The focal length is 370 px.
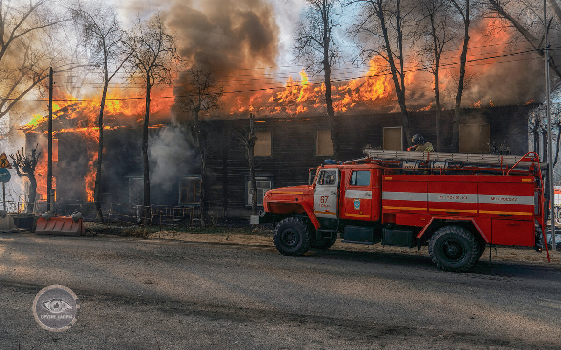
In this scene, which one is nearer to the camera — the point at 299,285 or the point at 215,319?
the point at 215,319

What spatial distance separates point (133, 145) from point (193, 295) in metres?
23.0

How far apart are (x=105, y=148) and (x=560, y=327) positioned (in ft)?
94.5

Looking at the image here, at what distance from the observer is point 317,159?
22.6 meters

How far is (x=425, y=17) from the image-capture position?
1672 centimetres

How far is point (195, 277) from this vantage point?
7684mm

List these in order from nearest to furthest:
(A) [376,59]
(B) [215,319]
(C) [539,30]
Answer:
(B) [215,319] < (C) [539,30] < (A) [376,59]

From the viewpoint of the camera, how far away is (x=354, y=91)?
23.9m

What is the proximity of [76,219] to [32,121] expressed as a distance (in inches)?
926

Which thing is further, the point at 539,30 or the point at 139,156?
the point at 139,156

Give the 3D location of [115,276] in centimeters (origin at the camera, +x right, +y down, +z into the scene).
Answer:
(-346, 214, 768)

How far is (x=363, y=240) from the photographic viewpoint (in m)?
9.66

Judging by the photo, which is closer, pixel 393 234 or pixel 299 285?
pixel 299 285

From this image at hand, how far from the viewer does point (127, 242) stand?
12914 mm

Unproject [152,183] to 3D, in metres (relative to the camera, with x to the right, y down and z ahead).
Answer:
(-9.15, 0.62, 26.27)

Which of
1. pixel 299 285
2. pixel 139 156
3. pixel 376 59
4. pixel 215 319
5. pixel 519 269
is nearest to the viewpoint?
pixel 215 319

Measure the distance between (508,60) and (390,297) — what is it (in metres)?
17.5

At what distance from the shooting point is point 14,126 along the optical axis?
124ft

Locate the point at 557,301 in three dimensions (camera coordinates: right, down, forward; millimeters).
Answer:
(4780, 2194, 6344)

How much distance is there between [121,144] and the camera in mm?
27359

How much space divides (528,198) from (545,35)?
8.53 m

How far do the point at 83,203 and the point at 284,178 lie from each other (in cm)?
1673

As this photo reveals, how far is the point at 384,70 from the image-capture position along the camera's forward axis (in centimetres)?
1947
